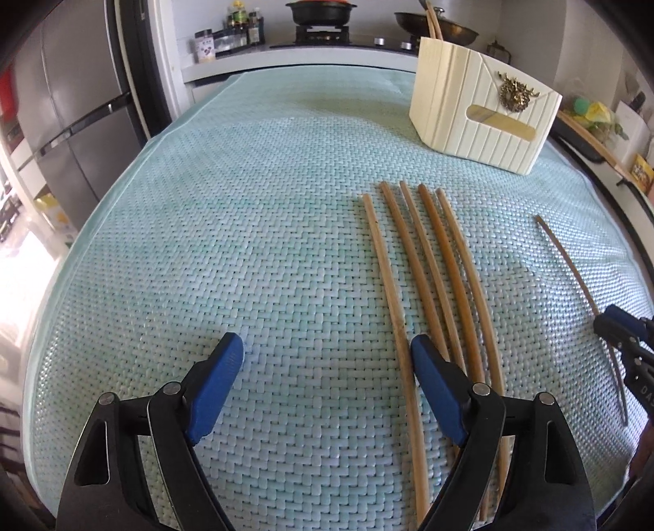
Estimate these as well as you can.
1. What depth would a depth sensor at the camera report for the woven pale-green mat at x=245, y=244?
0.157 metres
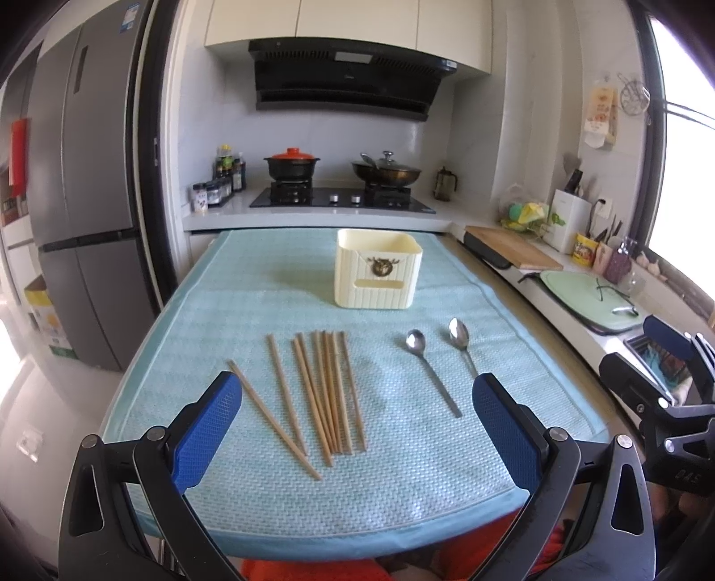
2. What depth would a depth sensor at the camera report for the table at x=250, y=286?
0.592 metres
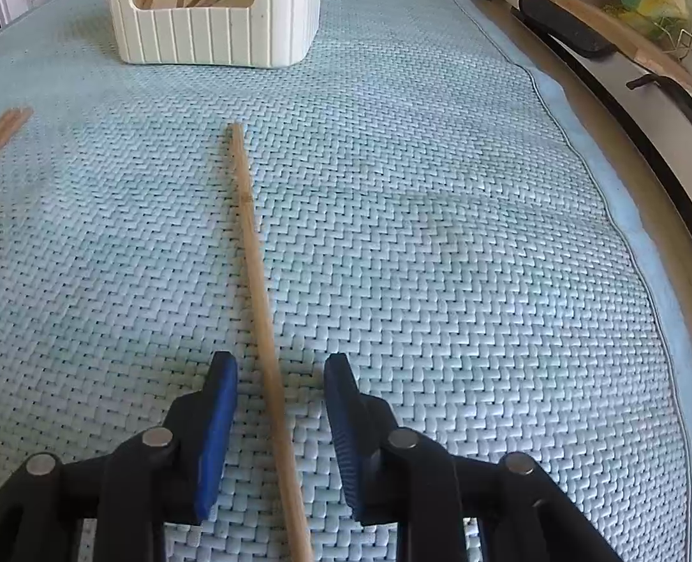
3. What depth would a depth sensor at the camera report for the point at x=265, y=162?
0.192 metres
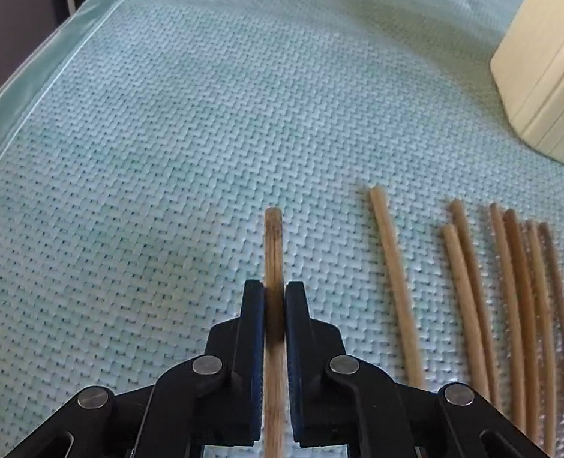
4. What depth would a depth sensor at the camera report for the wooden chopstick at x=272, y=248?
0.138 metres
